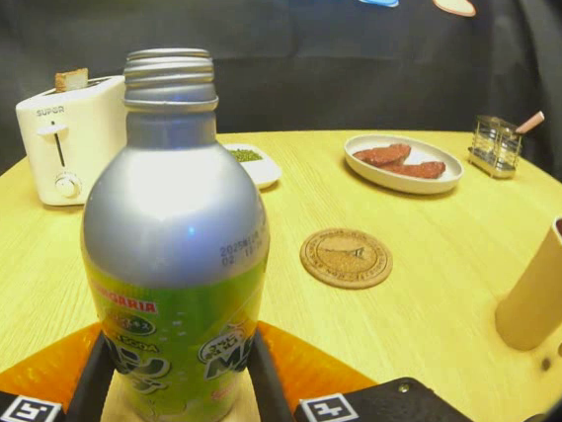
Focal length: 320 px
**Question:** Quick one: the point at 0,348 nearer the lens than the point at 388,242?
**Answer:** yes

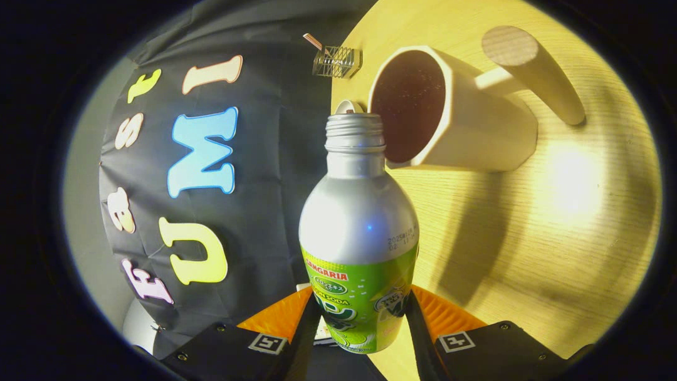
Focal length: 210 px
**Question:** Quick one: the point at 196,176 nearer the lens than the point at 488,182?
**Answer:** no

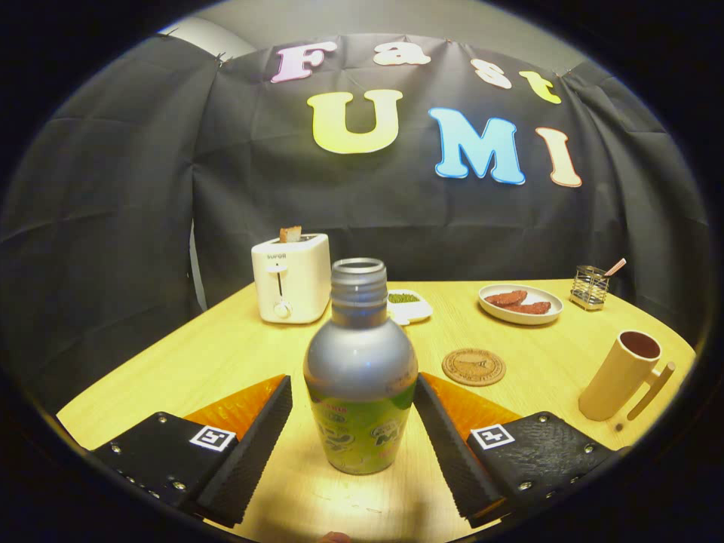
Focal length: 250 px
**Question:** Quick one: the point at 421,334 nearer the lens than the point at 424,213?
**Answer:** yes

